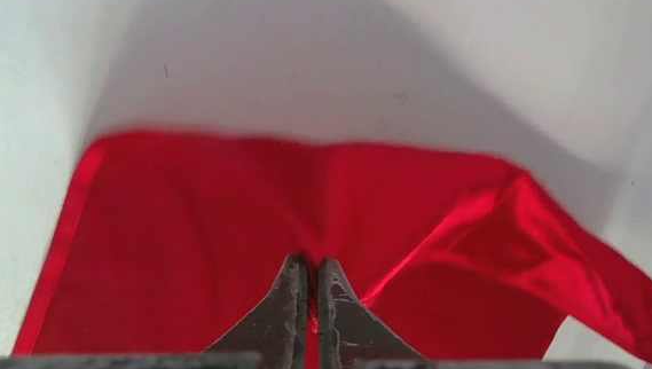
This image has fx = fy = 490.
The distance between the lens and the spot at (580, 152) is 43.4 cm.
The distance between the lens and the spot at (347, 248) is 31.2 cm.
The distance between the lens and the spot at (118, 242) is 24.6 cm.
